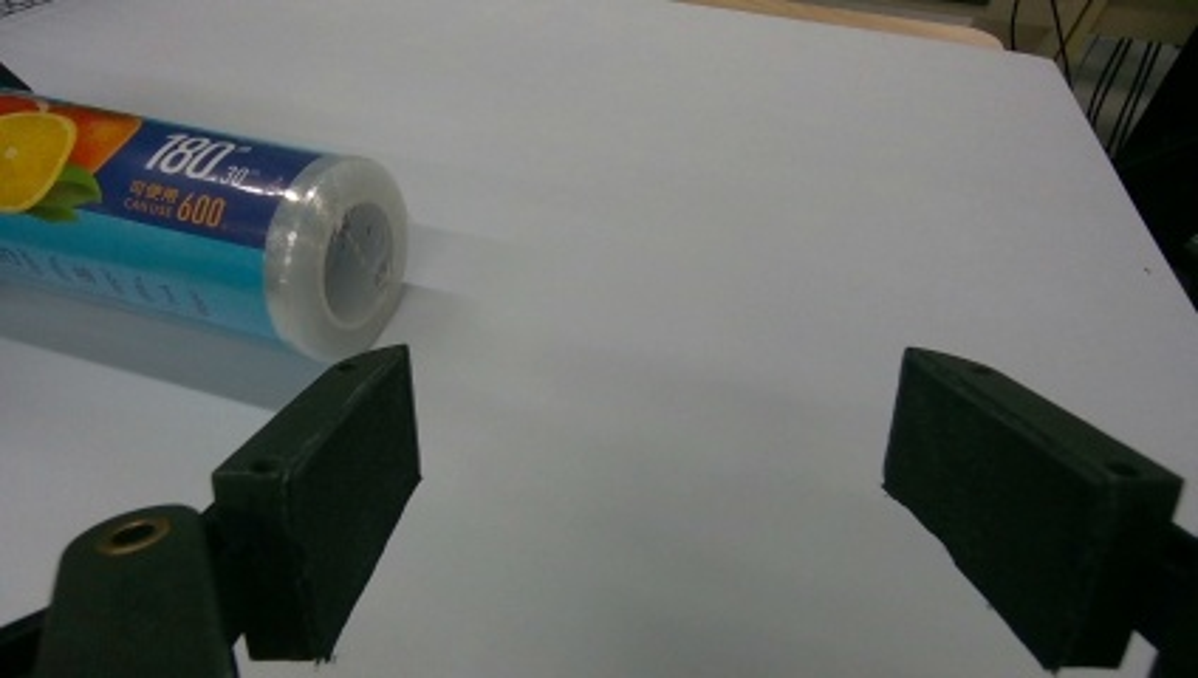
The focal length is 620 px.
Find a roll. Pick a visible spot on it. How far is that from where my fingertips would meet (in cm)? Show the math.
Where the fingertips would meet: at (646, 374), depth ≈ 11.2 cm
Roll: at (230, 233), depth ≈ 14.7 cm
Forward = object depth − fingertip depth = 14.7 − 11.2 = 3.5 cm
Right of the fingertips ≈ -9.8 cm
Down from the fingertips ≈ -3.2 cm
Distance = √(forward² + right² + down²) = √(3.5² + (-9.8)² + (-3.2)²) = 10.9 cm
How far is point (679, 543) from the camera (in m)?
0.150
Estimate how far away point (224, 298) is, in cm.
15.4
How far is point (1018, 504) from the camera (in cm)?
7.6
